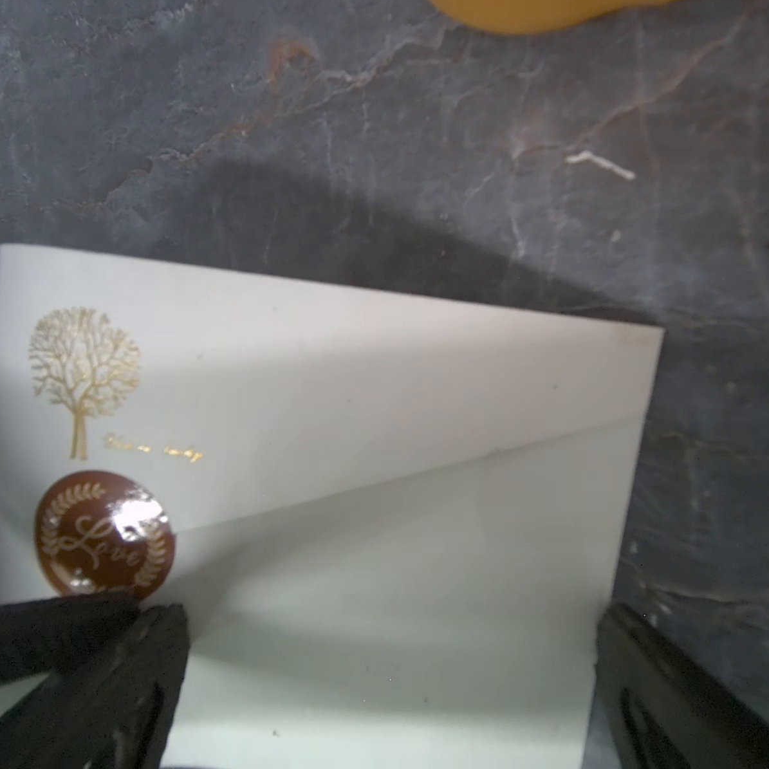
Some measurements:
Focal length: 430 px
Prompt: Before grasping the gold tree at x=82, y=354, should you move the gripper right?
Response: no

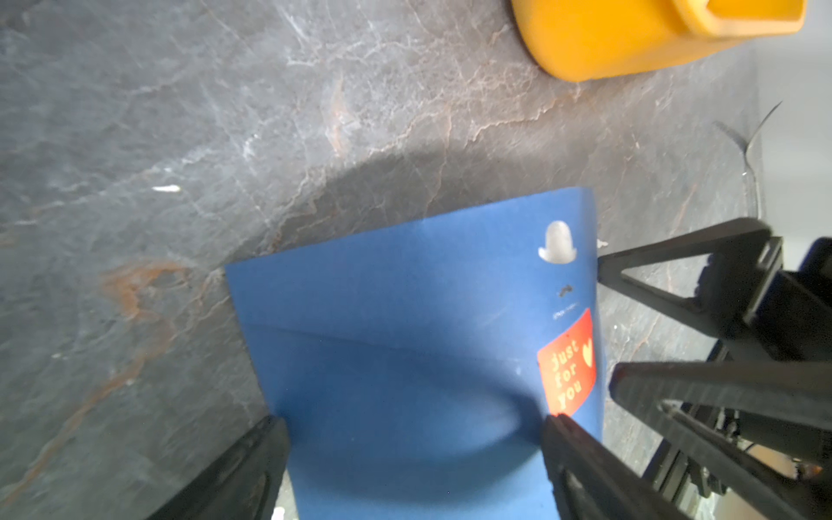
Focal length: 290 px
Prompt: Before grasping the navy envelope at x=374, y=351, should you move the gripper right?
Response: no

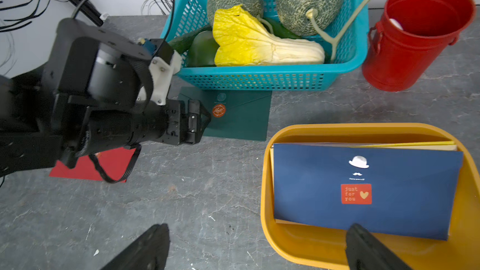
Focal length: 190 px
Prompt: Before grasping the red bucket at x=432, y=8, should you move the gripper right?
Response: yes

